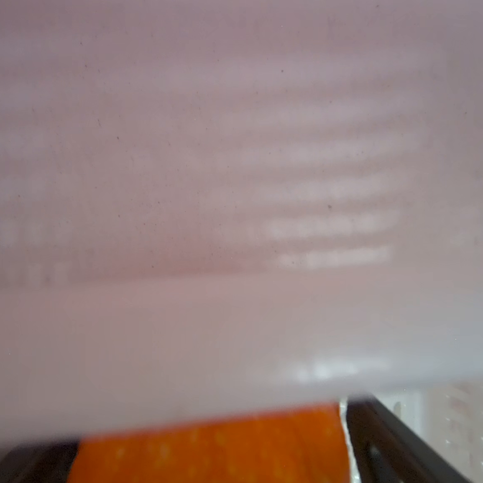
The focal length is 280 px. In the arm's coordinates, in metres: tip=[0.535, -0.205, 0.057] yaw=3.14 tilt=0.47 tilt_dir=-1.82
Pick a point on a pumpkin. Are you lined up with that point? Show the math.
Pumpkin: pixel (145, 469)
Going straight down, the gripper lands at: (209, 363)
Error right in the image ≈ -0.020 m
Error up in the image ≈ 0.008 m (measured in the arm's xy plane; from this camera angle, the point appears below the landing spot)
Image right, in the arm's axes = (cos(yaw), sin(yaw)) = (cos(3.14), sin(3.14)) = (-1.000, 0.002)
Image up, in the arm's axes = (-sin(yaw), cos(yaw)) = (-0.002, -1.000)
Move = error right · image right + error up · image up = -0.020 · (-1.000, 0.002) + 0.008 · (-0.002, -1.000) = (0.020, -0.008) m
New position = tip + move = (0.535, -0.205) + (0.020, -0.008) = (0.555, -0.213) m
Length of the move = √(0.020² + (-0.008)²) = 0.022 m
Lined up (within 0.02 m)? 0.022 ≥ 0.02, so no
